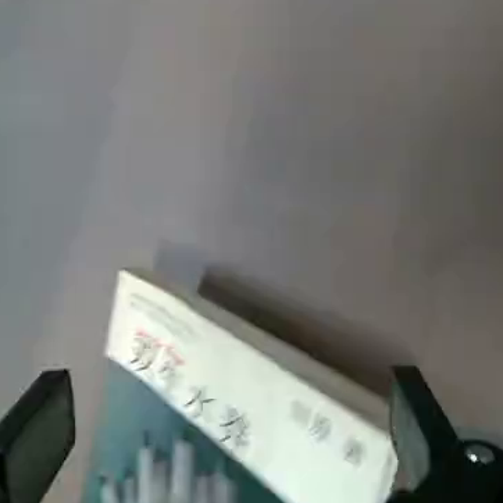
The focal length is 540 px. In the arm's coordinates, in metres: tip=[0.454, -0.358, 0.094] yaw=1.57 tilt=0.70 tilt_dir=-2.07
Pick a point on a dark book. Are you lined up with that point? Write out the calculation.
Dark book: at (235, 405)
Spot straight below the gripper: (374, 345)
Error right in the image ≈ -0.052 m
Error up in the image ≈ -0.025 m
Image right, in the arm's axes = (cos(yaw), sin(yaw)) = (cos(1.57), sin(1.57)) = (0.001, 1.000)
Image up, in the arm's axes = (-sin(yaw), cos(yaw)) = (-1.000, 0.001)
Move = error right * image right + error up * image up = -0.052 * (0.001, 1.000) + (-0.025) * (-1.000, 0.001) = (0.025, -0.052) m
Goal = tip + move = (0.454, -0.358) + (0.025, -0.052) = (0.479, -0.410) m
Distance to move = sqrt(0.025^2 + (-0.052)^2) = 0.058 m
Lined up (within 0.02 m)? 0.058 >= 0.02, so no
